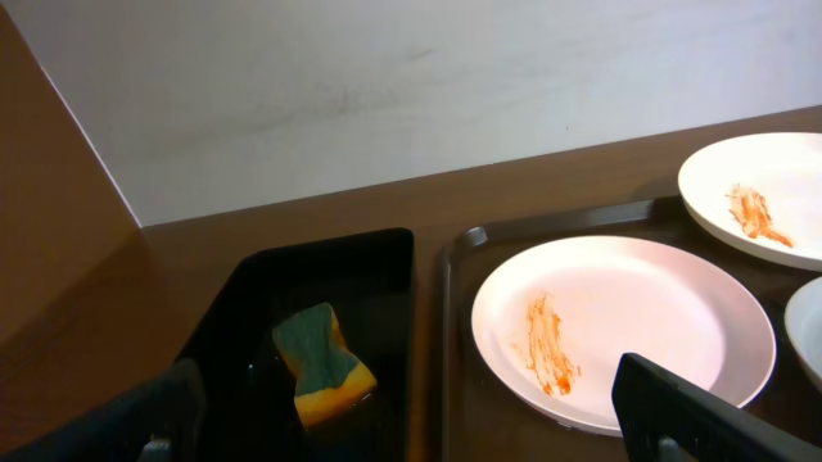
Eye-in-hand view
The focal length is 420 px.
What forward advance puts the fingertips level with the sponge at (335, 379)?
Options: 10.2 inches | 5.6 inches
5.6 inches
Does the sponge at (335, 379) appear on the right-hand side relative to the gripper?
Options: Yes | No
No
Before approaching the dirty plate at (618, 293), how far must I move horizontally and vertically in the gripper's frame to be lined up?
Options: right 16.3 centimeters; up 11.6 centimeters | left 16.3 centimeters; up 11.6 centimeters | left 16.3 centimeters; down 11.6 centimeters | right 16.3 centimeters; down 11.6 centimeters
right 16.3 centimeters; down 11.6 centimeters
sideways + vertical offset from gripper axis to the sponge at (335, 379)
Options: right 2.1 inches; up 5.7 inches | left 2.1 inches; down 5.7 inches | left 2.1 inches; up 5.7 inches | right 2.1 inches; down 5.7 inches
left 2.1 inches; down 5.7 inches
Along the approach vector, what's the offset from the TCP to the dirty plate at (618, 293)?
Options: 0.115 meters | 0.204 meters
0.204 meters
